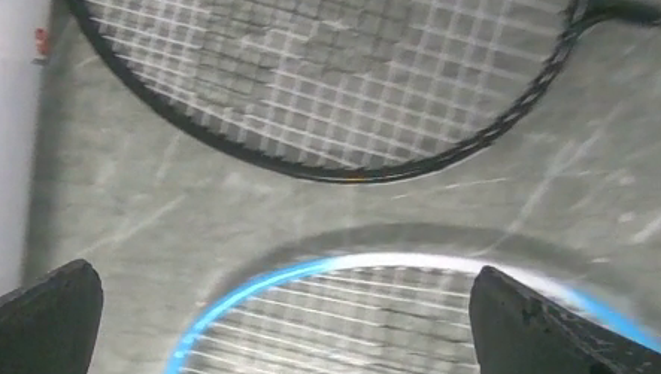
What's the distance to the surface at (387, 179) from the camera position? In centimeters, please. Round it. approximately 28 cm
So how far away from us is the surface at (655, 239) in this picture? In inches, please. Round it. approximately 11 in
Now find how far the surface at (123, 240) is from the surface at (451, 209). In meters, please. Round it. approximately 0.16 m
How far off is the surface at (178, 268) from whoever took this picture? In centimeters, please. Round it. approximately 32 cm
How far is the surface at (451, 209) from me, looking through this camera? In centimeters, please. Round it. approximately 29 cm
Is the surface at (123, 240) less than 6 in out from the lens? no
